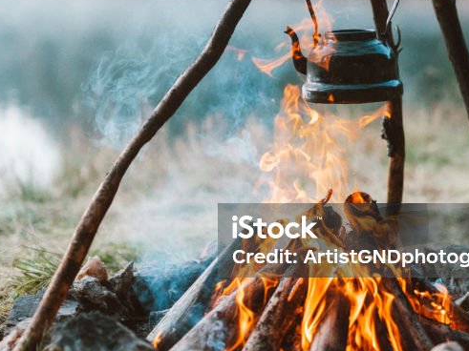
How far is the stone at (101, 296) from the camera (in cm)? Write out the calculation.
Edges: (69, 296), (124, 309)
True span ≈ 23.1 cm
Apparent span = √((124 − 69)² + (309 − 296)²) = 57 px
Focal length ≈ 770 px
Depth = focal length × true span ÷ apparent span = 770 × 23.1 ÷ 57 = 312.1 cm
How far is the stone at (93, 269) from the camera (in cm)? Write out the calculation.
Edges: (75, 277), (108, 277)
True span ≈ 13.8 cm
Apparent span = 108 − 75 = 33 px
Depth = focal length × true span ÷ apparent span = 770 × 13.8 ÷ 33 = 322.0 cm
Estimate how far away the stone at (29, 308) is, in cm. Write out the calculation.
Edges: (5, 323), (80, 305)
True span ≈ 29.9 cm
Apparent span = √((80 − 5)² + (323 − 305)²) = 77 px
Depth = focal length × true span ÷ apparent span = 770 × 29.9 ÷ 77 = 299.0 cm
